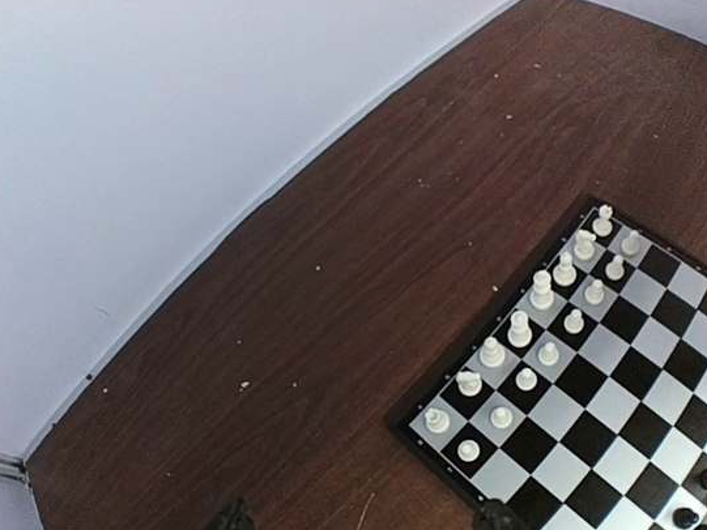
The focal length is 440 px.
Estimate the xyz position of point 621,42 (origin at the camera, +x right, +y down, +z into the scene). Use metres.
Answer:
(0.370, -0.318, 0.486)

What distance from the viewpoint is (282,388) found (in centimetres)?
39.2

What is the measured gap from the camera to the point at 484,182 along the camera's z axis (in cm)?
43.7

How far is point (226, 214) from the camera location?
54.0cm

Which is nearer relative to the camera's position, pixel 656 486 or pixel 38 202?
pixel 656 486

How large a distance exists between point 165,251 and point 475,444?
1.350 ft

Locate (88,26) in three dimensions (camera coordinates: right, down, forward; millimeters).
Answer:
(-245, -225, 320)

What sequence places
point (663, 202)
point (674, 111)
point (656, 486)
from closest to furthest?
point (656, 486) < point (663, 202) < point (674, 111)

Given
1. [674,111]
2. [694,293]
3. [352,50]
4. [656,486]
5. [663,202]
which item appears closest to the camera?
[656,486]

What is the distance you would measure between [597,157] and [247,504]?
48.3cm

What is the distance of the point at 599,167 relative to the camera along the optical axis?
0.40 m

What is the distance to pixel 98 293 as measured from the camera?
0.47m

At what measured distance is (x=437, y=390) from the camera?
1.076ft

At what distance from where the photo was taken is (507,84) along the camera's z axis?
50.3cm

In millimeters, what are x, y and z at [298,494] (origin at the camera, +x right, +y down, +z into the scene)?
(-47, 192, 335)

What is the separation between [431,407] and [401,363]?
0.06 metres

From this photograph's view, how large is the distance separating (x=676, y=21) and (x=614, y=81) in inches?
9.50

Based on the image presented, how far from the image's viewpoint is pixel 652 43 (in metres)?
0.47

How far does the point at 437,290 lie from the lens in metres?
0.39

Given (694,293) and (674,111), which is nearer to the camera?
(694,293)

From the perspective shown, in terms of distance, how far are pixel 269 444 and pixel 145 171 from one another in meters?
0.31

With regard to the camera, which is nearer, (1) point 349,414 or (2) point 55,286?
(1) point 349,414

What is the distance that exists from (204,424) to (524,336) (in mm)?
310
